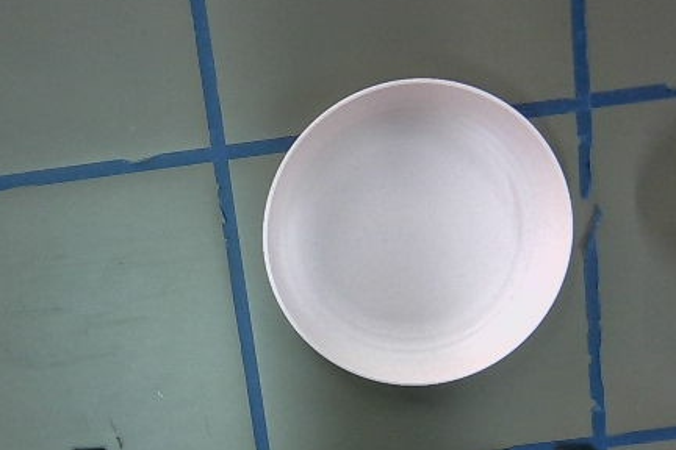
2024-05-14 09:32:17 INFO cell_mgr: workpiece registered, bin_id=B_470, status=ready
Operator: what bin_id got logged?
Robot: The logged bin_id is B_470.
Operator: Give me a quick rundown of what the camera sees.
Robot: A round, pale pinkish-white dish sits on a dull green surface, seen from above. Strips of blue tape divide the surface into a grid, and some of the tape is torn or ragged. Small dark bits poke in along the bottom edge.
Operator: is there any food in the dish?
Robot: No, it's empty.
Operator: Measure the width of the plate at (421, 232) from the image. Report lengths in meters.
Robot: 0.196
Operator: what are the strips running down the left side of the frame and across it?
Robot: Blue tape
